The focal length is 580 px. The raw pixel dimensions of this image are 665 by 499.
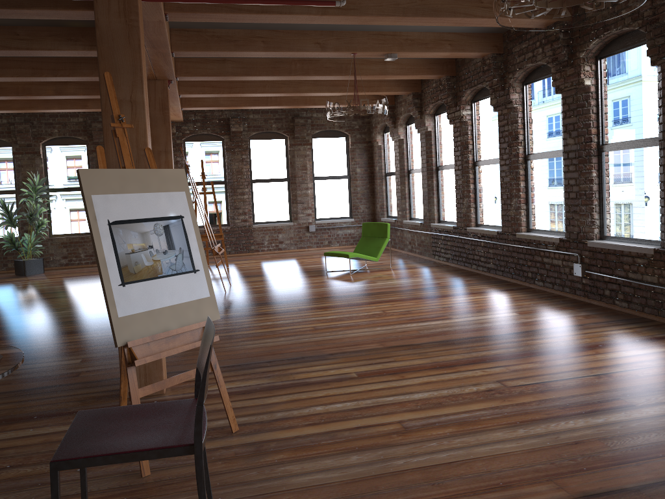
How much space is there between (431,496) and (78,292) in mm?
7842

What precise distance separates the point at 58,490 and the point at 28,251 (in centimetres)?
1156

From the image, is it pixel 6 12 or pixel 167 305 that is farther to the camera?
pixel 6 12

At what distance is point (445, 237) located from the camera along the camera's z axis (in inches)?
396

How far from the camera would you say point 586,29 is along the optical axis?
20.1 feet

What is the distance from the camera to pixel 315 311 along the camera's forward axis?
6.66 meters

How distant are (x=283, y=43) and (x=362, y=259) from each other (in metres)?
4.01

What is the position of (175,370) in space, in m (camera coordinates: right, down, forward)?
(-1.27, 1.19, 4.64)

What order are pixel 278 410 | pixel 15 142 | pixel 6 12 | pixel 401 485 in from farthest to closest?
1. pixel 15 142
2. pixel 6 12
3. pixel 278 410
4. pixel 401 485

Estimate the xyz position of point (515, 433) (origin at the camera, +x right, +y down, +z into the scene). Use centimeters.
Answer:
(101, 116, 317)

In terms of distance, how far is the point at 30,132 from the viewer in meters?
12.0

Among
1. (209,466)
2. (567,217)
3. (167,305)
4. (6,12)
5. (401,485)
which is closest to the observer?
(401,485)

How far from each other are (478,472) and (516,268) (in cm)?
546

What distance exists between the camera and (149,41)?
620 cm

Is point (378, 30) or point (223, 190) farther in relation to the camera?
point (223, 190)

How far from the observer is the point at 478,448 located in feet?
9.87

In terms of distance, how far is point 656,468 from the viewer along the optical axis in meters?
2.72

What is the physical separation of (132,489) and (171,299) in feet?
3.20

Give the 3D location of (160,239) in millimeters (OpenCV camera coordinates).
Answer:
(-984, 95, 3296)

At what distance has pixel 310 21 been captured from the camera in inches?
231

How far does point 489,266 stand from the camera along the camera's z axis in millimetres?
8601

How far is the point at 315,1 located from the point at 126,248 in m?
2.99

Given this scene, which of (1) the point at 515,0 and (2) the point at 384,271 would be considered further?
(2) the point at 384,271
